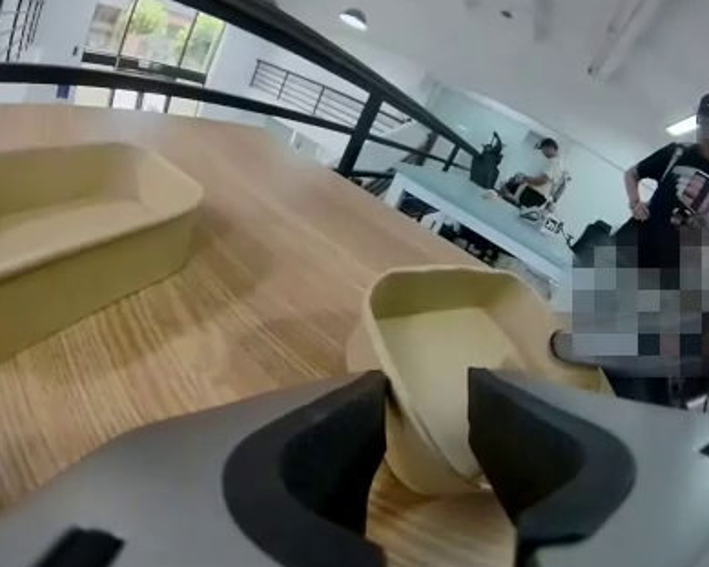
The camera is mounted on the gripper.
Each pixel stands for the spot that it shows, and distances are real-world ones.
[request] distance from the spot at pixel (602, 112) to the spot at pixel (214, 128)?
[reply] I'd say 561 centimeters.
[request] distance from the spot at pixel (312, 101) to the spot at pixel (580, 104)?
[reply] I'd say 547 centimeters.
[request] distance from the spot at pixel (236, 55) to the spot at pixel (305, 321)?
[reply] I'd say 743 centimeters.
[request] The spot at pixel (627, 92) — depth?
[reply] The depth is 242 centimeters.
